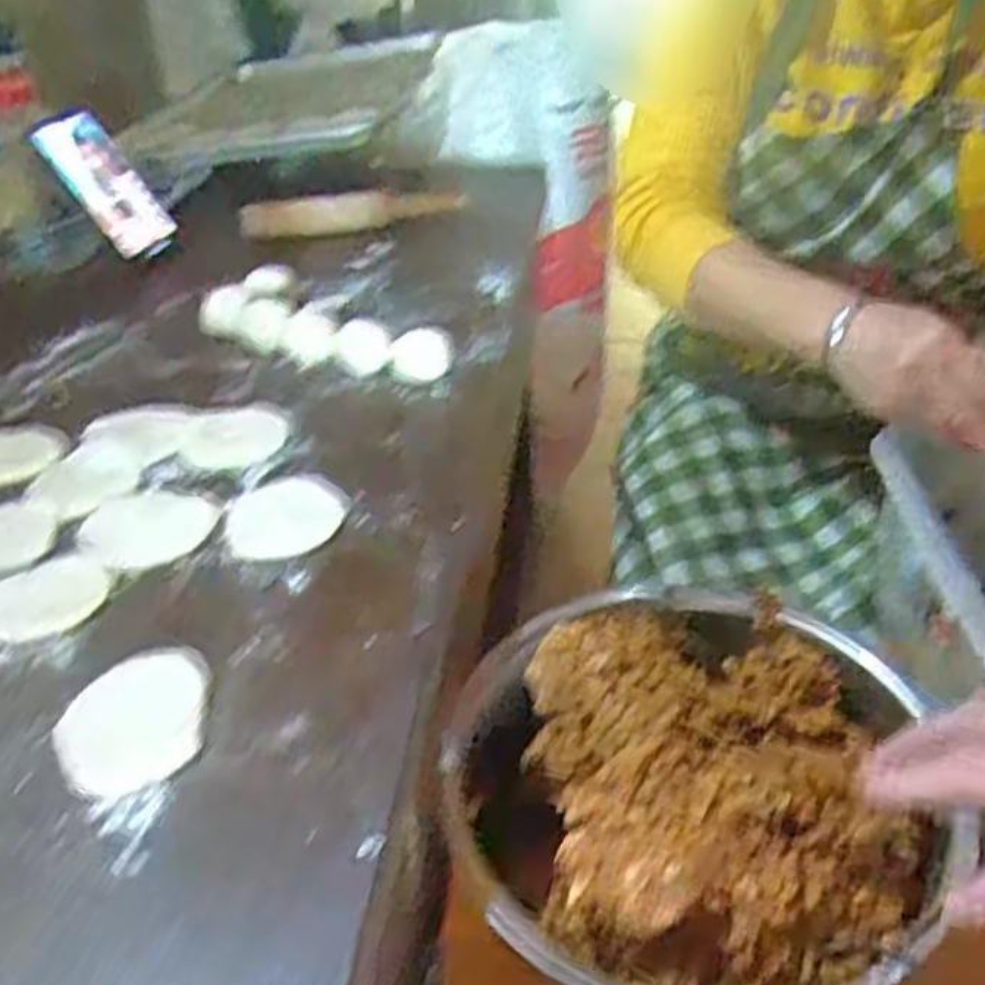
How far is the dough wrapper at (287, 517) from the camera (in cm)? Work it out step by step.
Endpoints: (224, 539), (348, 498)
Real size ~ 8.3 cm
Size in the image = sqrt((348 - 224)**2 + (539 - 498)**2) = 131 px
Focal length ~ 960 px
Distance from the camera = focal length * real size / size in the image = 960 * 8.3 / 131 = 60.8 cm
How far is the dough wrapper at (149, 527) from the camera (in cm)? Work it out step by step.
Endpoints: (77, 542), (222, 512)
Real size ~ 9.2 cm
Size in the image = sqrt((222 - 77)**2 + (542 - 512)**2) = 148 px
Distance from the camera = focal length * real size / size in the image = 960 * 9.2 / 148 = 59.7 cm
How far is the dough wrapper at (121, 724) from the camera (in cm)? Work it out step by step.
Endpoints: (51, 734), (203, 734)
Real size ~ 7.3 cm
Size in the image = 203 - 51 = 152 px
Distance from the camera = focal length * real size / size in the image = 960 * 7.3 / 152 = 46.1 cm
